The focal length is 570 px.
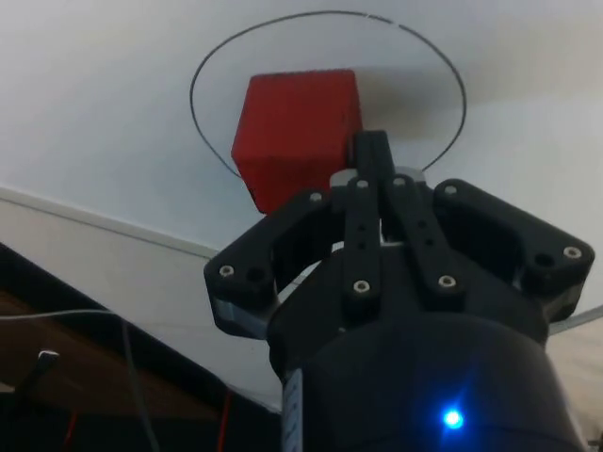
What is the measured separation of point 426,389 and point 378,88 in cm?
19.7

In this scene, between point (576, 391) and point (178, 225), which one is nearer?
point (178, 225)

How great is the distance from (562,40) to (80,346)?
800 mm

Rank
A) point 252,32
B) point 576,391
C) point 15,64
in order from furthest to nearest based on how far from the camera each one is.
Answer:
point 576,391 → point 15,64 → point 252,32

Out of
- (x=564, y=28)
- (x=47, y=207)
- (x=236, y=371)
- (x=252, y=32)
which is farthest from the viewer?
(x=236, y=371)

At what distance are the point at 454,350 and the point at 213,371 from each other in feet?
2.369

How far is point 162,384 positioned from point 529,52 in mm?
913

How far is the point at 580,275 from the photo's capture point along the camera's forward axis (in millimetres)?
152

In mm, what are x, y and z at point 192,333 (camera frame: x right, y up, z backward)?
(-128, -113, -665)

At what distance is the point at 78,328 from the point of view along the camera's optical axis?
32.24 inches

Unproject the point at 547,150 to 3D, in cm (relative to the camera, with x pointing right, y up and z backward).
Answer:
(12.7, 4.5, -30.0)

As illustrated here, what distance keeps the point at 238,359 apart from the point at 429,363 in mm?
640

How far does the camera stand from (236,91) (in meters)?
0.289

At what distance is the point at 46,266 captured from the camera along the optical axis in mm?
543

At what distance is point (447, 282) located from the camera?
13.6 cm

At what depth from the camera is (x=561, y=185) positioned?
1.069ft

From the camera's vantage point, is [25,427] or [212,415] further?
[25,427]

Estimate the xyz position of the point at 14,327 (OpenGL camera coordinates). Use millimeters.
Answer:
(-409, -129, -819)

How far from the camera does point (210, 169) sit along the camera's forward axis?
0.355 m

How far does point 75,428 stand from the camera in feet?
4.239

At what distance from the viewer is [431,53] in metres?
0.252

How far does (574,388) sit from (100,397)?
0.879 meters

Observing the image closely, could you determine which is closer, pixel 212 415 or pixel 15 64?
pixel 15 64
